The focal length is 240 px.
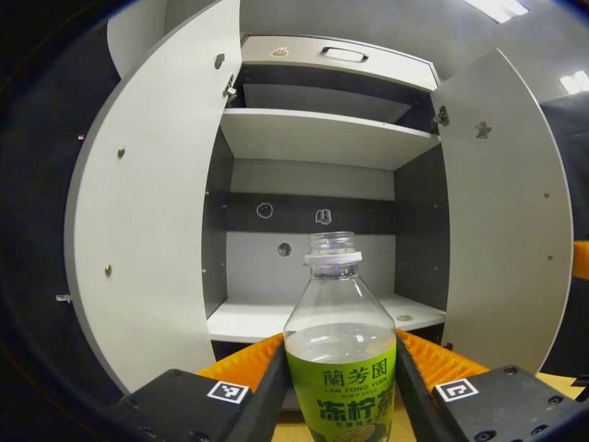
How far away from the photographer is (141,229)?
0.19 meters

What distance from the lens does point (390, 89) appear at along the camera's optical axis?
46.5 cm

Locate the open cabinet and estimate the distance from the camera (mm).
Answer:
(319, 140), 514 mm

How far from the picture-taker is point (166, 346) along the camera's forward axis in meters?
0.20

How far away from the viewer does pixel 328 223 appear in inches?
25.47

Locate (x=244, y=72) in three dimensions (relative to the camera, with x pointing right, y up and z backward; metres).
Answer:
(-0.143, 0.405, -0.450)

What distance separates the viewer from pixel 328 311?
104 mm

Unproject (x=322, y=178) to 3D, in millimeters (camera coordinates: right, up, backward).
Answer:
(79, 139, -660)

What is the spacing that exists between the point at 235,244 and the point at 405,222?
1.582 ft

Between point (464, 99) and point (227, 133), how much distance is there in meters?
0.53

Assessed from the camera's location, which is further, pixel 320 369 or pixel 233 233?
pixel 233 233

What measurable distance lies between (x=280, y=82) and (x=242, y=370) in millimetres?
624

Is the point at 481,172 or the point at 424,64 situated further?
the point at 424,64

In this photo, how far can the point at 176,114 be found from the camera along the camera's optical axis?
223 millimetres

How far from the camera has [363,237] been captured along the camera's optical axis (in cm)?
65.4

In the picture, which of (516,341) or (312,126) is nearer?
(516,341)

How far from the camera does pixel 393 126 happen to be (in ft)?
1.39

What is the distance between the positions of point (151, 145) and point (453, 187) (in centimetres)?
50.1
